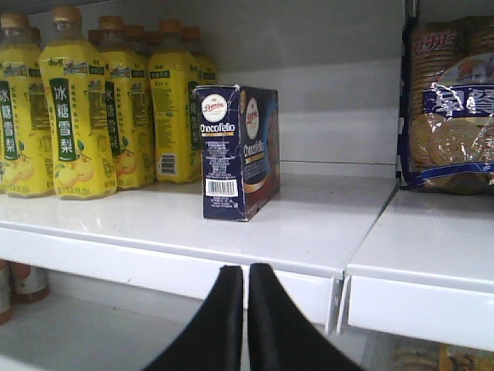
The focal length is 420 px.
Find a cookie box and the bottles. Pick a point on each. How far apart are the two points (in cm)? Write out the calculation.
Cookie box: pixel (235, 150), depth: about 36.1 cm
Bottles: pixel (78, 119), depth: about 46.7 cm
Difference in the image plane: about 18.3 cm
Depth difference = 46.7 - 36.1 = 10.6 cm
Total distance = sqrt(difference in the image plane^2 + depth difference^2) = sqrt(18.3^2 + 10.6^2) = 21.1 cm
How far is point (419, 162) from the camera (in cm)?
46.0
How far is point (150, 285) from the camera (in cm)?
32.0
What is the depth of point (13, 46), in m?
0.474
